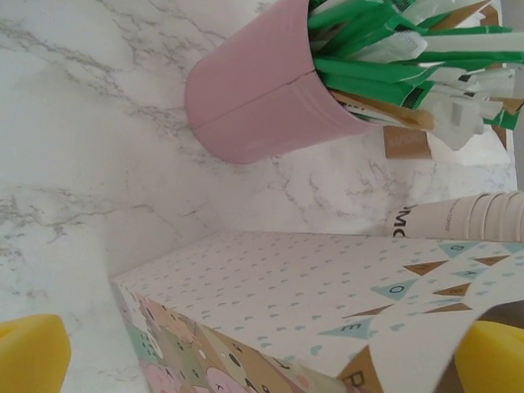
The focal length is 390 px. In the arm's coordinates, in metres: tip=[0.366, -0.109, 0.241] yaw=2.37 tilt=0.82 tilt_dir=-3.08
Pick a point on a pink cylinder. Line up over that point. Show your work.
Pink cylinder: pixel (259, 103)
Spot straight below the gripper: (83, 274)
Offset right in the picture ~ 0.087 m
Offset up in the picture ~ 0.117 m
Picture right, in the arm's axes = (cos(yaw), sin(yaw)) = (cos(2.37), sin(2.37)) = (-0.717, 0.697)
Picture up, in the arm's axes = (-sin(yaw), cos(yaw)) = (-0.697, -0.717)
Move = offset right * picture right + offset up * picture up = 0.087 * (-0.717, 0.697) + 0.117 * (-0.697, -0.717) = (-0.144, -0.023) m
Target = tip + move = (0.366, -0.109) + (-0.144, -0.023) = (0.222, -0.132) m
Distance to move = sqrt((-0.144)**2 + (-0.023)**2) = 0.146 m
Lined up before moving (within 0.02 m)? 0.146 >= 0.02, so no
